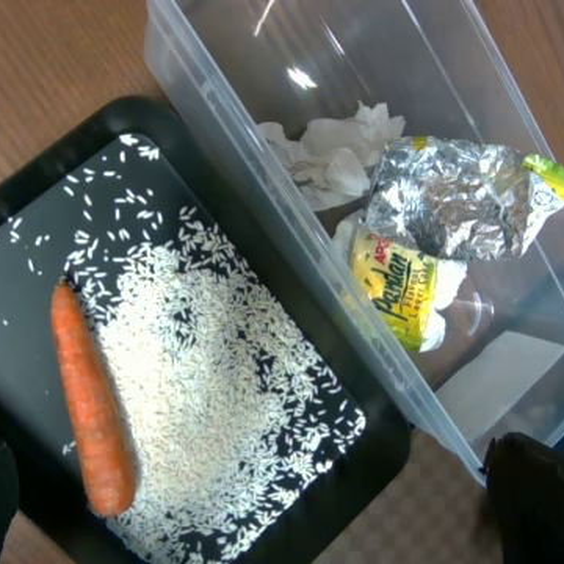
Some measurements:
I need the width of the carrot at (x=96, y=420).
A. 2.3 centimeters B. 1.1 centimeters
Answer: A
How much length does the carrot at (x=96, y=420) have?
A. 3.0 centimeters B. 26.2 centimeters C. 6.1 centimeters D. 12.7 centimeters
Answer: D
